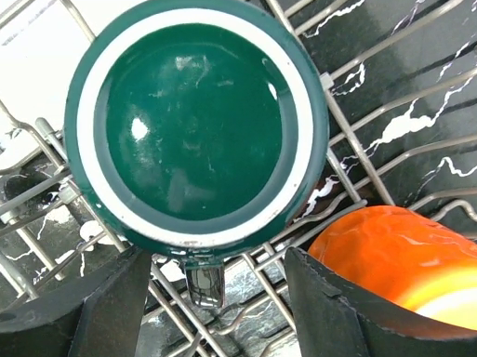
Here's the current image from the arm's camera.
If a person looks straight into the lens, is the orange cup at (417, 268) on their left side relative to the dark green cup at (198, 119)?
yes
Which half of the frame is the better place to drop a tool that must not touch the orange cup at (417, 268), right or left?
left
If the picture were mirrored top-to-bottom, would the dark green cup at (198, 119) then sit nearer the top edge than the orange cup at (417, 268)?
no
